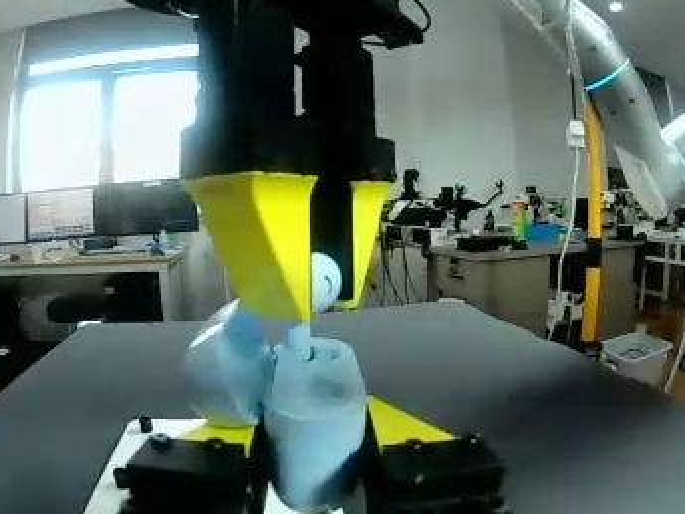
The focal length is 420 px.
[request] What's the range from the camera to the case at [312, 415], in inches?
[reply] Roughly 3.5 in.
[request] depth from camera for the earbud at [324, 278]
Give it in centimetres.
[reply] Roughly 10.5 cm.
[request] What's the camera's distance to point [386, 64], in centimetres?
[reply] Roughly 269.6 cm.
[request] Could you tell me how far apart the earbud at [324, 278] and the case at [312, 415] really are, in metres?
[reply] Roughly 0.034 m.
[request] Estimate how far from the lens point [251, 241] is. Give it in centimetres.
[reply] Roughly 8.6 cm.
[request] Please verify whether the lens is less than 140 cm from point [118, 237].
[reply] No.
